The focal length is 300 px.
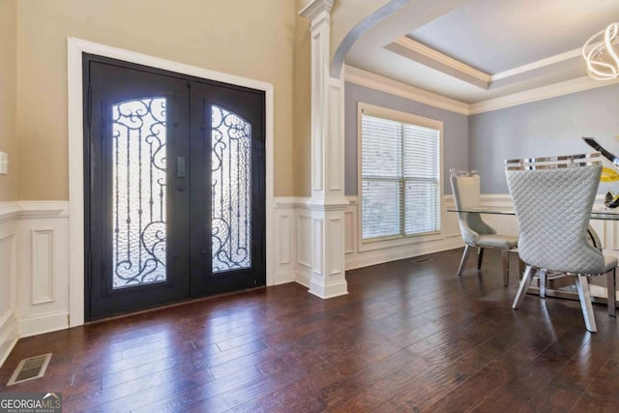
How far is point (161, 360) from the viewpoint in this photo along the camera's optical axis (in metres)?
1.69

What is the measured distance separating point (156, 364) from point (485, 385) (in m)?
1.71

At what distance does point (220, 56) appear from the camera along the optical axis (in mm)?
2723

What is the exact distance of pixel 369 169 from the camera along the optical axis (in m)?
4.02

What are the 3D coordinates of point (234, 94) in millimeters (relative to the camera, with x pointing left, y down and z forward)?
(707, -1058, 2803)

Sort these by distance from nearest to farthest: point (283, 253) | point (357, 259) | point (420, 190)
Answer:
point (283, 253), point (357, 259), point (420, 190)

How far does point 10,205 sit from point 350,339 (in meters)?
2.26

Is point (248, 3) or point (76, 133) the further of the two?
point (248, 3)

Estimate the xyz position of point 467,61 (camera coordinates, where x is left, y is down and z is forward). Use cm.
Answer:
(-213, -195, 400)

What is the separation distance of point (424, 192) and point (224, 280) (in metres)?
3.31

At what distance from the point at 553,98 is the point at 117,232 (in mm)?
5779

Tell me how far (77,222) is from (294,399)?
1951 millimetres

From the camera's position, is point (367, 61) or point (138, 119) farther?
point (367, 61)

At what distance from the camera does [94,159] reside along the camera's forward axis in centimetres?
221

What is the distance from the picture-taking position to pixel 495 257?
4.29m

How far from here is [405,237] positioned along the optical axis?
4.37m

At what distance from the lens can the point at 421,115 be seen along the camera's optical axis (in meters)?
4.57

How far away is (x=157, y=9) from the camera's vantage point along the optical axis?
242cm

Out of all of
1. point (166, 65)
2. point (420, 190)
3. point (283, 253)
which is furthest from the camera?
point (420, 190)

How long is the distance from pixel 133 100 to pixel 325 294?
2.27m

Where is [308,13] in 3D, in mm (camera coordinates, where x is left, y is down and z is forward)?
(14, -1831, 2812)

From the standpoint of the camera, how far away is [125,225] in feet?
7.70
